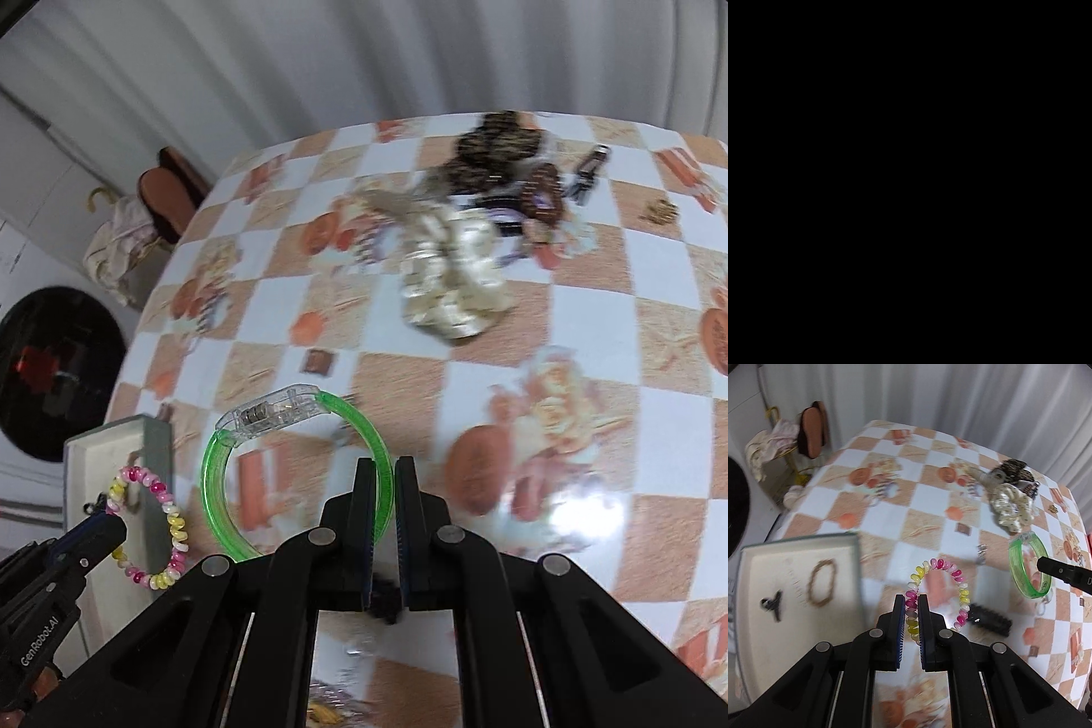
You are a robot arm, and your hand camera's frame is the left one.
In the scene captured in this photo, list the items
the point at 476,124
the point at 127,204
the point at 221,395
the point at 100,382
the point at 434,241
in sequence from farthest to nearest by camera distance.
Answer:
the point at 100,382 → the point at 127,204 → the point at 476,124 → the point at 221,395 → the point at 434,241

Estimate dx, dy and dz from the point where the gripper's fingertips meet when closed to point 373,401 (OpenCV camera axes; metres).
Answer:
(-0.001, -0.019, 0.100)

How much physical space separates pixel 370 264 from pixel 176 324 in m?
0.228

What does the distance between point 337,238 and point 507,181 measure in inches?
6.15

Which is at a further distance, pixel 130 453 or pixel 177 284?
pixel 177 284

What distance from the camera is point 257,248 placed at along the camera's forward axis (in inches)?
13.36

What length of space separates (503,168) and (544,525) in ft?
0.849

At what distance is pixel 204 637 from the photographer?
0.131 ft

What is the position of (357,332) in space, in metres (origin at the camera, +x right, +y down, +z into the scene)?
(-0.005, -0.023, 0.252)

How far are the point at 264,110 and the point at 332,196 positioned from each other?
0.421 meters

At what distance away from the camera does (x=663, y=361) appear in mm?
160

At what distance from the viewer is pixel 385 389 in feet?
0.743

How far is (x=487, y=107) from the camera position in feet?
1.377

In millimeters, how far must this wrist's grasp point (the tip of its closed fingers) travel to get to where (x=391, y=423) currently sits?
90

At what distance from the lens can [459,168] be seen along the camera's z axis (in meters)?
0.255

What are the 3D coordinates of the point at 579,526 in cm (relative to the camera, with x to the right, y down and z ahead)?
(12.0, 9.0, 15.0)

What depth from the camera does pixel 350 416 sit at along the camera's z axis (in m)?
0.141

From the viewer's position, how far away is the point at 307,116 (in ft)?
1.631

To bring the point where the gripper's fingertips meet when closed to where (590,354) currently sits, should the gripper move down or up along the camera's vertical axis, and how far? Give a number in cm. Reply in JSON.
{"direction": "up", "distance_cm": 5.1}

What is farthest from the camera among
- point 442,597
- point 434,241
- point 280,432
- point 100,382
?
point 100,382

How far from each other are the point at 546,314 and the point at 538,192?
100mm

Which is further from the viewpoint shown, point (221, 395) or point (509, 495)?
point (221, 395)

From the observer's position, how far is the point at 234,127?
608 millimetres

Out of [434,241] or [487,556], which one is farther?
[434,241]

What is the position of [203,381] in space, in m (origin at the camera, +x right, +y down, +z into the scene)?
(-0.148, 0.015, 0.295)

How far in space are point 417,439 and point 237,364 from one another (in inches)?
6.70

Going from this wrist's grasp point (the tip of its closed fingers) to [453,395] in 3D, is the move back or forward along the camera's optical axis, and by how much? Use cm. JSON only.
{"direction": "forward", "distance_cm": 8.1}
